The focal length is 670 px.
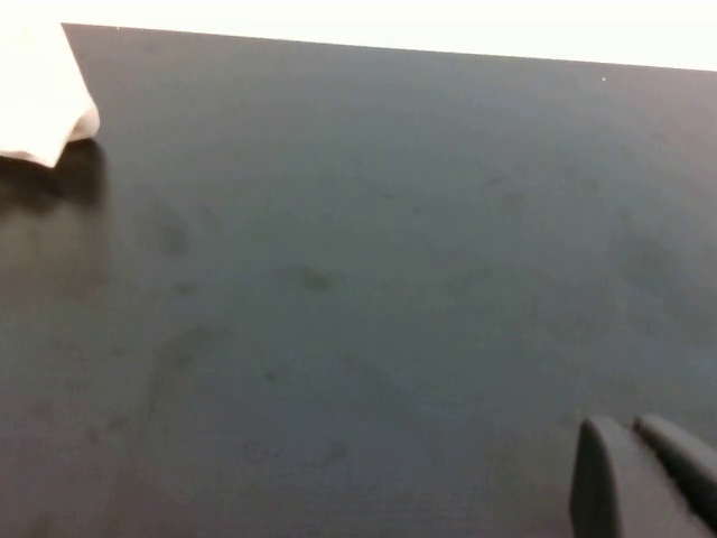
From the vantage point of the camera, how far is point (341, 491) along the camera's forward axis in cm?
23.1

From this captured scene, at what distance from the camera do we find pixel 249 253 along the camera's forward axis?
0.31m

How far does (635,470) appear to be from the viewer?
0.09 meters

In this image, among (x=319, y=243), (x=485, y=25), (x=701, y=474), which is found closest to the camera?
(x=701, y=474)

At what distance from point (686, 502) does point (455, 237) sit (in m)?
0.26

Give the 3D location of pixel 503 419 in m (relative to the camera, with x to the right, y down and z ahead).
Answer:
(0.060, 0.056, 0.264)

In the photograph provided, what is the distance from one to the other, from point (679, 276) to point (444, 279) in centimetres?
12.7

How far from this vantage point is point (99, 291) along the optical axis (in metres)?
0.28

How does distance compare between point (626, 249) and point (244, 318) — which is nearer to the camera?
point (244, 318)

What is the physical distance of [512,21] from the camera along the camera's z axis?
55.4cm

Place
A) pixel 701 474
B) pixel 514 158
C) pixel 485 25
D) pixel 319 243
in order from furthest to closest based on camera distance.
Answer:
1. pixel 485 25
2. pixel 514 158
3. pixel 319 243
4. pixel 701 474

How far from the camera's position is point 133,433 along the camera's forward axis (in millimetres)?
235

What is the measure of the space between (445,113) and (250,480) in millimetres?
289

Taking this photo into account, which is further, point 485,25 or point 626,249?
point 485,25

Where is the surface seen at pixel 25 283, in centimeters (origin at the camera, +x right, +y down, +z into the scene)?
(-13.1, 0.3, 27.6)

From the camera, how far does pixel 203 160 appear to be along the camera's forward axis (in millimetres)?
359

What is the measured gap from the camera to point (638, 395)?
28.4 centimetres

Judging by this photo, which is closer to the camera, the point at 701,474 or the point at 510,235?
the point at 701,474

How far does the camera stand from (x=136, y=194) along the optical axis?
1.077 ft

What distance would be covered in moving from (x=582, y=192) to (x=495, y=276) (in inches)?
4.10

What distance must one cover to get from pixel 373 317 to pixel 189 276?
82 mm

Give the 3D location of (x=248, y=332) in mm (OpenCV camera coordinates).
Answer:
(-41, 23, 276)

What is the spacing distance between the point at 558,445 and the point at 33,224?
0.24 meters
